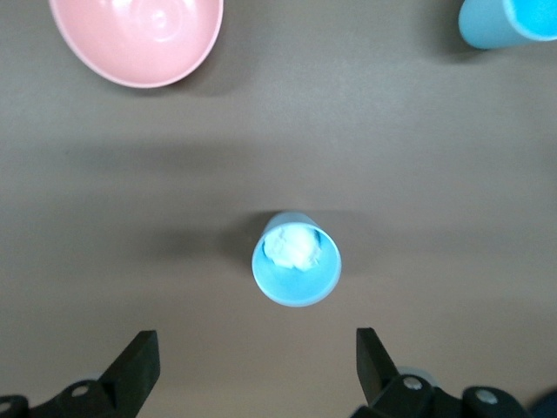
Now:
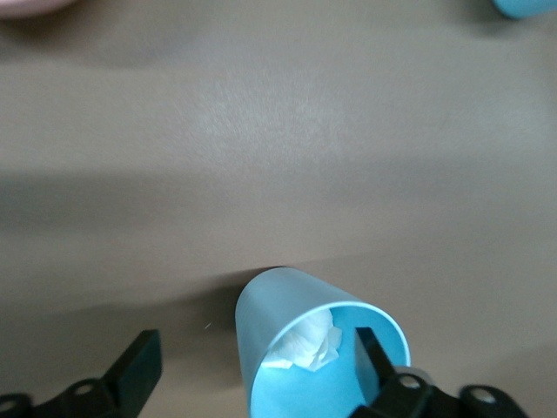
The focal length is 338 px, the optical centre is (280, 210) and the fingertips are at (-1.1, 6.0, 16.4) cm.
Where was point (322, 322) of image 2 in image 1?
[309, 242]
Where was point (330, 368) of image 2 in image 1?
[313, 272]
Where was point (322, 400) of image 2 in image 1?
[308, 288]
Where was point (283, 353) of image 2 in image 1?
[286, 255]
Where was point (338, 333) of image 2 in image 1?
[319, 252]
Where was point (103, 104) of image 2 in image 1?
[202, 115]
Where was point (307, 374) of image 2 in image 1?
[301, 273]
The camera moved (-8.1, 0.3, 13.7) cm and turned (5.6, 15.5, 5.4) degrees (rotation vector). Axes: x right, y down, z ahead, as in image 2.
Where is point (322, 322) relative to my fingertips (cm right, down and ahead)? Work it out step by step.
In image 1: (309, 242)
Lens distortion: small
Corrected for the turn = (309, 242) rotated by (-5.6, -15.5, -5.4) degrees = (221, 278)
Parallax in x = 221 - 322 = -101 px
Pixels from centre = 221 - 280 = -59 px
Depth = (focal length · move right - pixels from centre · move ahead) / parallax = (338 · (-8.1) - (-59) · 13.7) / (-101) = (-2737.8 - (-808.3)) / (-101) = -1929.5 / (-101) = 19.1 cm
Right of the camera = (x - centre x) · depth / focal length = (322 - 280) · 19.1 / 338 = 2.4 cm
Down from the camera = (y - centre y) · depth / focal length = (322 - 210) · 19.1 / 338 = 6.3 cm
From the fingertips = (right, down, depth) - fingertips = (2.4, 6.3, 19.1) - (-1.1, 6.0, 16.4) = (3.5, 0.3, 2.7) cm
Between the fingers? no
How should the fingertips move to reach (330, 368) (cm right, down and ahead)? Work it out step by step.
In image 1: (313, 272)
Lens distortion: small
Corrected for the turn = (313, 272) rotated by (-5.6, -15.5, -5.4) degrees = (228, 309)
Parallax in x = 228 - 330 = -102 px
Pixels from centre = 228 - 280 = -52 px
Depth = (focal length · move right - pixels from centre · move ahead) / parallax = (338 · (-8.1) - (-52) · 13.7) / (-102) = (-2737.8 - (-712.4)) / (-102) = -2025.4 / (-102) = 19.9 cm
Right of the camera = (x - centre x) · depth / focal length = (330 - 280) · 19.9 / 338 = 2.9 cm
Down from the camera = (y - centre y) · depth / focal length = (368 - 210) · 19.9 / 338 = 9.3 cm
From the fingertips = (right, down, depth) - fingertips = (2.9, 9.3, 19.9) - (-1.1, 6.0, 16.4) = (4.0, 3.3, 3.5) cm
Between the fingers? no
